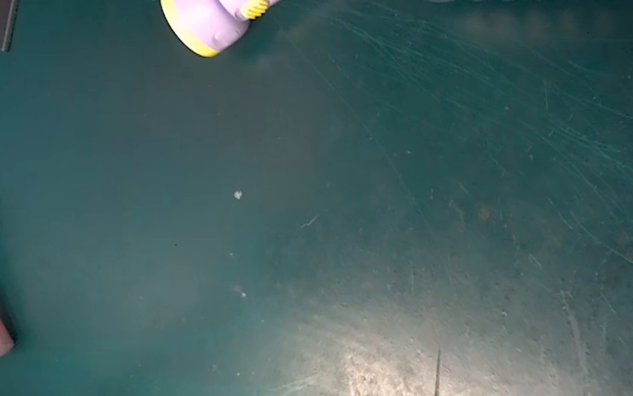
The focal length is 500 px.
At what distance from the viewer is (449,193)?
10.60 inches

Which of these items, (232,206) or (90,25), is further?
(90,25)

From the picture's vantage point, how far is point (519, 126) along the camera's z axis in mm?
251

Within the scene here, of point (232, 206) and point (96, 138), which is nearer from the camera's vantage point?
point (232, 206)

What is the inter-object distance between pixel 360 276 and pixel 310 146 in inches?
3.19

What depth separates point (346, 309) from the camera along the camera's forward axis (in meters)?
0.300

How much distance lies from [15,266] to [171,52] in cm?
24.2

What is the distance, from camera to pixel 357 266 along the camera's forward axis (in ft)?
0.975

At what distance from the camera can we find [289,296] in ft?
1.057

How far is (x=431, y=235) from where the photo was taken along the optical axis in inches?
10.77

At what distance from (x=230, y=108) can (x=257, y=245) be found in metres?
0.088

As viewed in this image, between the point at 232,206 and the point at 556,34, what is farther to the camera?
the point at 232,206

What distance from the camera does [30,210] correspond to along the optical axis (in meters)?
0.466

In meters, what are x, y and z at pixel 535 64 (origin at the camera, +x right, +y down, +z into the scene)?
(0.112, -0.062, 0.249)

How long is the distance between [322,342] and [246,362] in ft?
0.206

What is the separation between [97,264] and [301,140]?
20.8cm

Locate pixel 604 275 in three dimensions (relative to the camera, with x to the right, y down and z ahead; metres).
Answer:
(0.141, 0.035, 0.225)

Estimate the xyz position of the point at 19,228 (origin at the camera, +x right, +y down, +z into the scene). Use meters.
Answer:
(-0.255, 0.029, 0.474)

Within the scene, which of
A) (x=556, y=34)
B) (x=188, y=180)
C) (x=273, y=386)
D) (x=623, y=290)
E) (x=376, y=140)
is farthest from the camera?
(x=188, y=180)

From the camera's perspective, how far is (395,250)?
0.285 metres

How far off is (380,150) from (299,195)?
6.0 cm

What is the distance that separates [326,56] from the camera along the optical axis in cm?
31.4

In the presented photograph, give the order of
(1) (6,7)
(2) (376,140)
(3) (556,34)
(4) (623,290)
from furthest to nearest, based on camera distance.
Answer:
1. (1) (6,7)
2. (2) (376,140)
3. (3) (556,34)
4. (4) (623,290)
